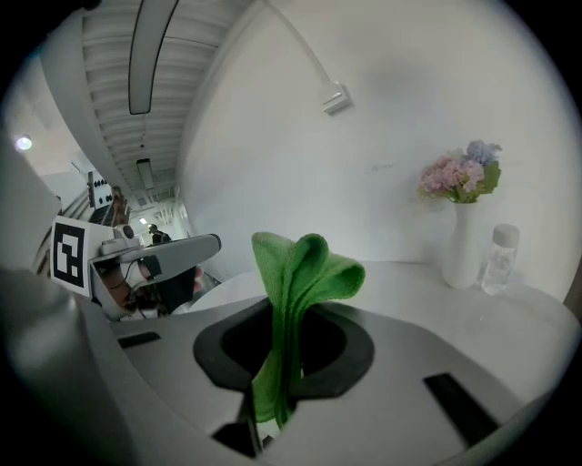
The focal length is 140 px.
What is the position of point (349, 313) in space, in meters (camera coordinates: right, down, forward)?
(0.037, 0.052, 0.073)

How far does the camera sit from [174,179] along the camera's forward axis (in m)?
2.544

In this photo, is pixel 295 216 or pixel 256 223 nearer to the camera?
pixel 295 216

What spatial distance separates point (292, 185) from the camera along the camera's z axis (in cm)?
58.4

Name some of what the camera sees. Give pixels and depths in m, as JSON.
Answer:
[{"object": "cloth", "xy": [293, 299], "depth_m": 0.080}]

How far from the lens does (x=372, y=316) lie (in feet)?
0.215

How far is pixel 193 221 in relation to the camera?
2137 millimetres

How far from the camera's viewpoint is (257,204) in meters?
0.784

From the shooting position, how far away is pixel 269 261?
9.9cm

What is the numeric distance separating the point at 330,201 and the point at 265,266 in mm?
452

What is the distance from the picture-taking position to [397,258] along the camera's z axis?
389 millimetres

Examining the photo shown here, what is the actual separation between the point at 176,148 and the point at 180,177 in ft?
1.663

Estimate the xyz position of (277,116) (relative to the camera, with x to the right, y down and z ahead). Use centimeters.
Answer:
(-4.9, -49.3, 49.9)

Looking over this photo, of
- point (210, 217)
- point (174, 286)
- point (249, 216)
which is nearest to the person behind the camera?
point (174, 286)

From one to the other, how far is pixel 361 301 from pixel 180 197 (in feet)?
11.171

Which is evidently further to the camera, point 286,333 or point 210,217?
point 210,217

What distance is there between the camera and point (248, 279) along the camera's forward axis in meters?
0.613

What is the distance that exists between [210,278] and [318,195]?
9.868ft
